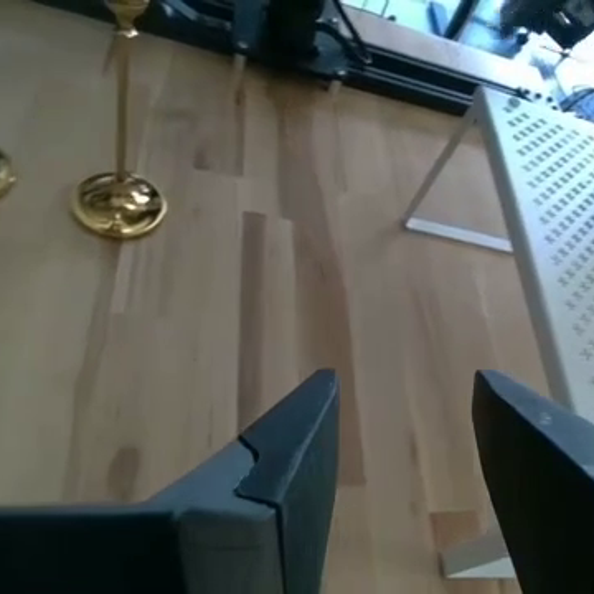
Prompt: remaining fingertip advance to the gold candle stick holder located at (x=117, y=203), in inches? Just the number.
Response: 12.1

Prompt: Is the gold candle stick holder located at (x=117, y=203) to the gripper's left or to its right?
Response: left

